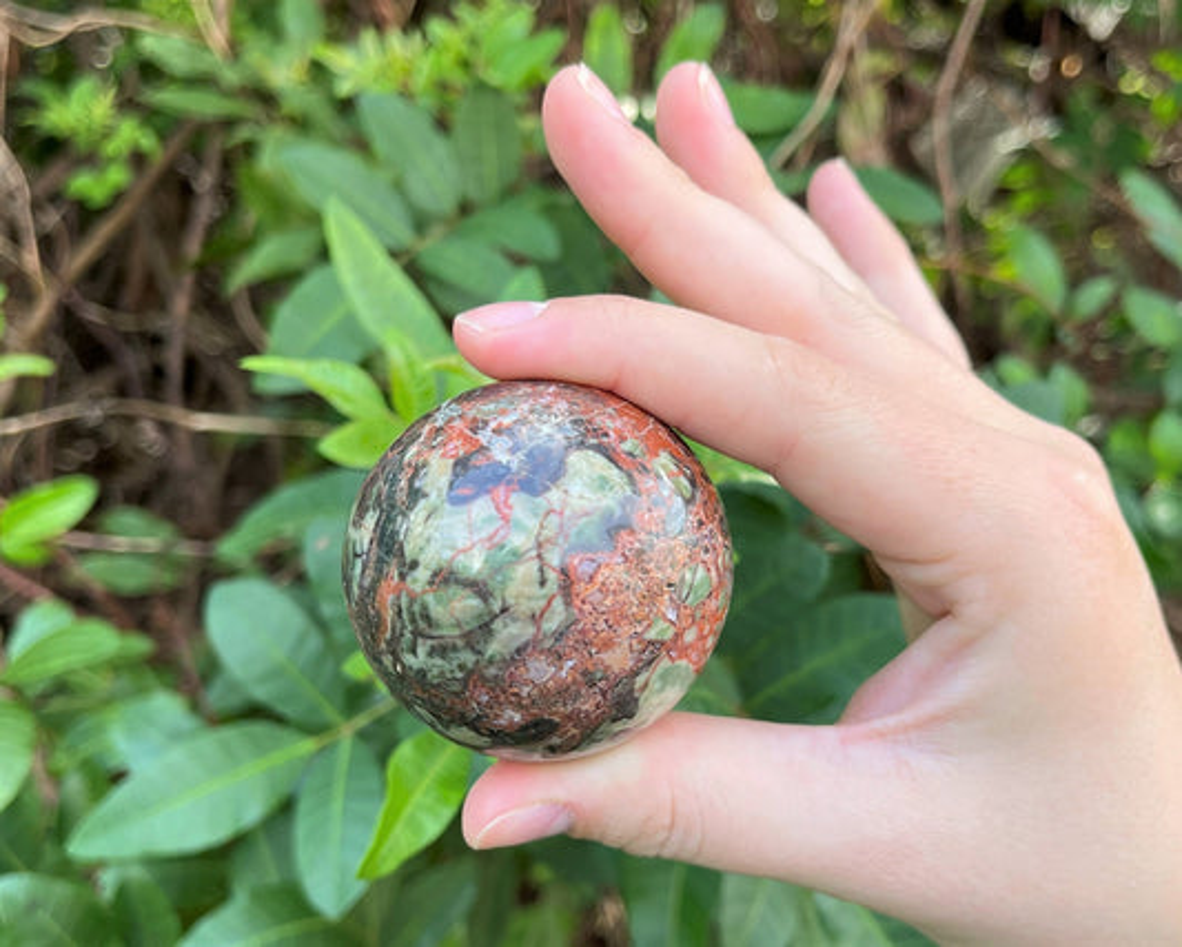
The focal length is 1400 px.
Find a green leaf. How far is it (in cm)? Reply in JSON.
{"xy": [196, 792], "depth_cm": 23.8}
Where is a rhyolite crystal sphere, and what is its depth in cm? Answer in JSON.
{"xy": [539, 568], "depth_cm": 19.3}
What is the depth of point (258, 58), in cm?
31.4
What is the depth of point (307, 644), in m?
0.253
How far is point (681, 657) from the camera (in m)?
0.204
